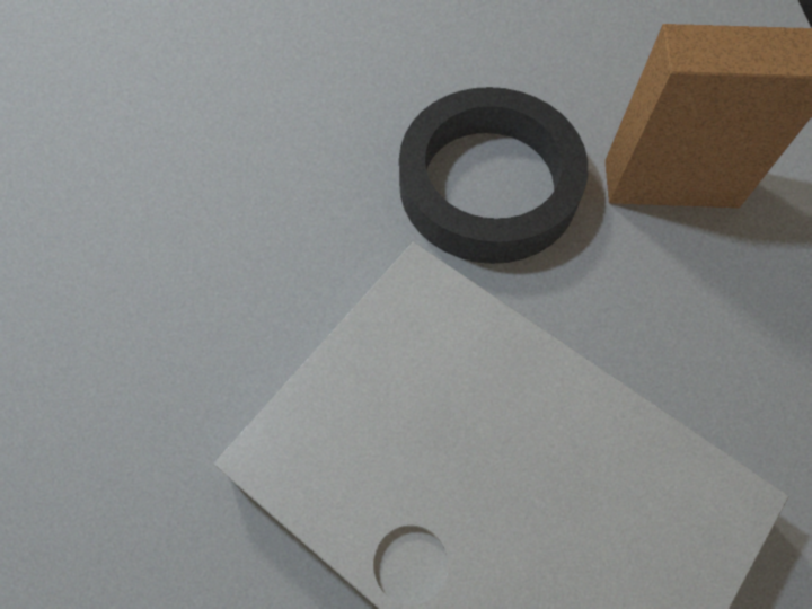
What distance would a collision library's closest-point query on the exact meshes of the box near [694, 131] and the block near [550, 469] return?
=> Approximately 10 cm.
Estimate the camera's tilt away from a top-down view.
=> Approximately 25 deg.
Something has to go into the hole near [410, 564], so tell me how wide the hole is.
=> Approximately 3 cm.
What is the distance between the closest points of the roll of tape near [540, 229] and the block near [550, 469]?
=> Approximately 2 cm.
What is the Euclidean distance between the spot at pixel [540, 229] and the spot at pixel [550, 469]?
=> Approximately 13 cm.
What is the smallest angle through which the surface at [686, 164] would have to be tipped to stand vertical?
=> Approximately 0 deg.
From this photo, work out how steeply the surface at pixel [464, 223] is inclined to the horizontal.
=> Approximately 0 deg.
